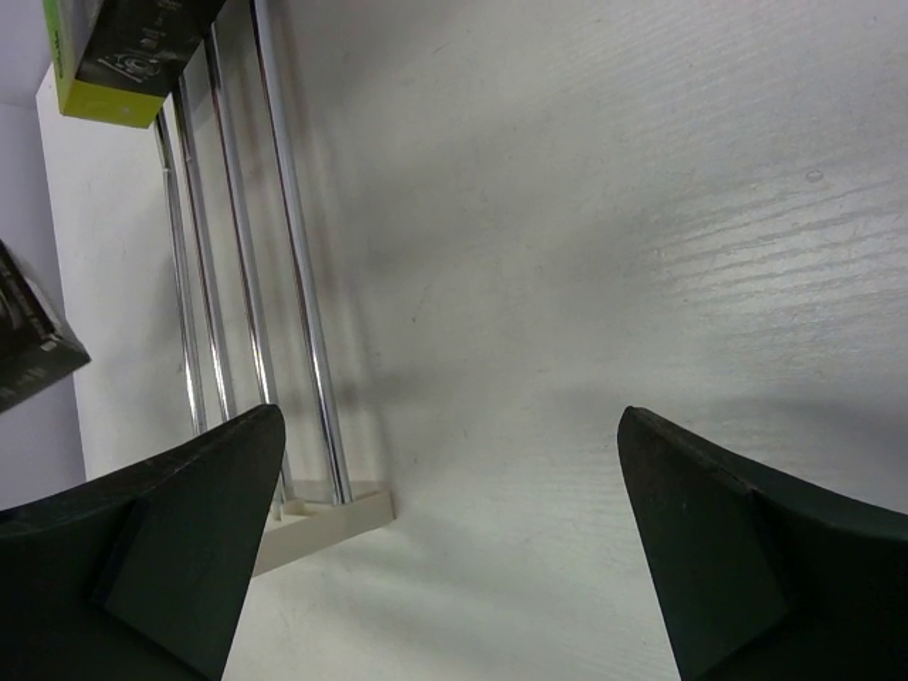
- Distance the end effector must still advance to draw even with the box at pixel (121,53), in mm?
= 258
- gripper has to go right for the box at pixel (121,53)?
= No
